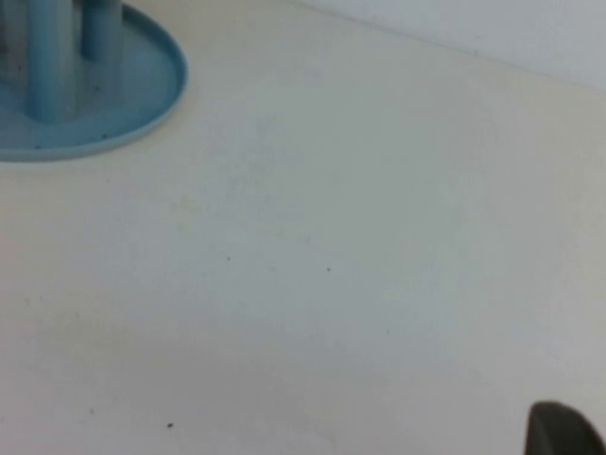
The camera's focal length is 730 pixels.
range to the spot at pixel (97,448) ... 10.1 in
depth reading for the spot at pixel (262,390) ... 11.4 in
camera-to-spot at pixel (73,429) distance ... 10.3 in
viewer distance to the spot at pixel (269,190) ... 15.0 in
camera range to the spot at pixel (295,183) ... 15.3 in
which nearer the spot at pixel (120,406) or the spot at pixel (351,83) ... the spot at pixel (120,406)
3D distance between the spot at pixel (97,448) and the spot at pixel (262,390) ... 2.6 in
